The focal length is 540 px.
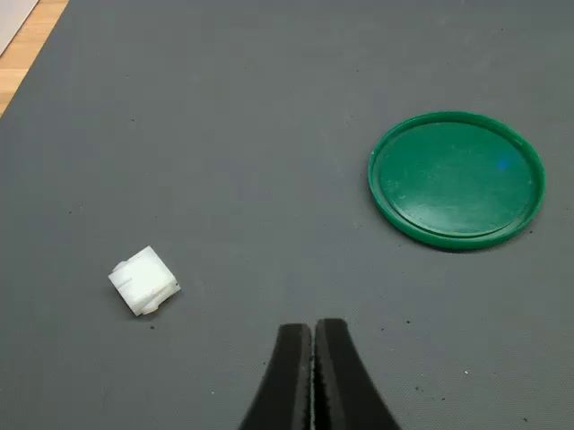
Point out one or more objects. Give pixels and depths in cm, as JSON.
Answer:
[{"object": "white terminal", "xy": [144, 279], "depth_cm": 25.3}, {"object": "green lid", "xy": [457, 177], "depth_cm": 27.8}]

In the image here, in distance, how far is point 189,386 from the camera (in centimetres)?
23.4

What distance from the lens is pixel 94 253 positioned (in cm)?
28.1

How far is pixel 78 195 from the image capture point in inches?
12.06

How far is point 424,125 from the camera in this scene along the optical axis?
0.302m

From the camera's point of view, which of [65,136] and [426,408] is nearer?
[426,408]

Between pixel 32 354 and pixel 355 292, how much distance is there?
15.1cm

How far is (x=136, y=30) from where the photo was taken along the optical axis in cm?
39.2

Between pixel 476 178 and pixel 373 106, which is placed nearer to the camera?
pixel 476 178

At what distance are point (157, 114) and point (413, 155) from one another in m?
0.158

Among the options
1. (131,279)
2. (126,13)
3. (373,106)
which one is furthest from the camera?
(126,13)

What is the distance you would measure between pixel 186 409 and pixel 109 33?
0.282m

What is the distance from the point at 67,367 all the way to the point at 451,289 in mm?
176

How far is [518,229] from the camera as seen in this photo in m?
0.254

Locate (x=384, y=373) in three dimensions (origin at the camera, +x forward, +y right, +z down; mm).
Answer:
(228, 40, 66)

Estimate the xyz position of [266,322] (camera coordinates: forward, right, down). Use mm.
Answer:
(247, -9, 49)

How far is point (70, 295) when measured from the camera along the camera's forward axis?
0.881 ft

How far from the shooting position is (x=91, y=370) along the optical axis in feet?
0.800
